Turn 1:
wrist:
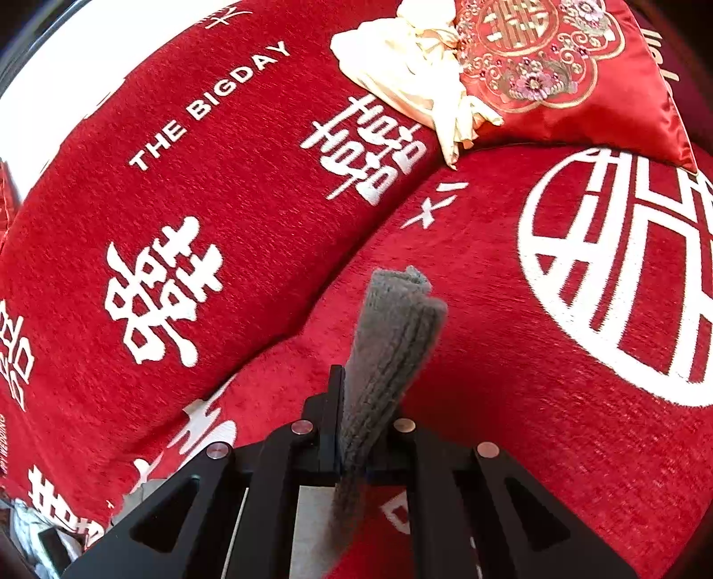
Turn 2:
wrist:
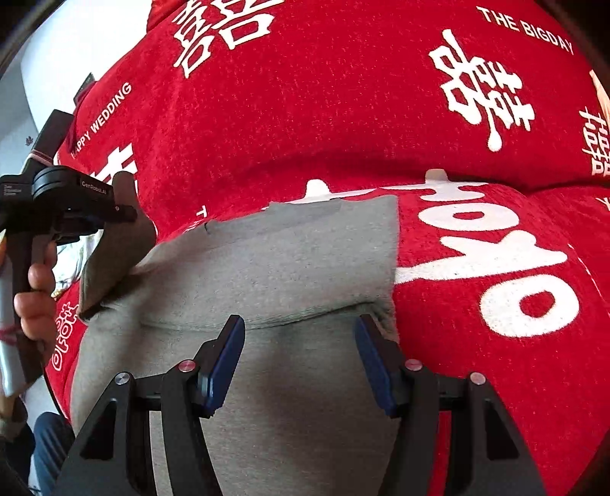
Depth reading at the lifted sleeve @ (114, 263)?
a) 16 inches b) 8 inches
b)
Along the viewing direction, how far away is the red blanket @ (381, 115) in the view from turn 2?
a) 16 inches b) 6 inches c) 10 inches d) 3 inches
c)
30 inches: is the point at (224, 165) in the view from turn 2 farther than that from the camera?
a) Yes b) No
b)
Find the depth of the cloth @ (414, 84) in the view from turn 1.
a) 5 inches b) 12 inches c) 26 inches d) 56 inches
b)
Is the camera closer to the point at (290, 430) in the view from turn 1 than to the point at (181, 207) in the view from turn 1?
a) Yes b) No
a)
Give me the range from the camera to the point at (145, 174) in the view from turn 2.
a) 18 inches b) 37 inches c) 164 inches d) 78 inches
a)
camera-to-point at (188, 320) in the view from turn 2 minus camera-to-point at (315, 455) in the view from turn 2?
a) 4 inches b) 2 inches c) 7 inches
a)
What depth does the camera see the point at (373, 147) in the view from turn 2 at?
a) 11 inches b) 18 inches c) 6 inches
a)
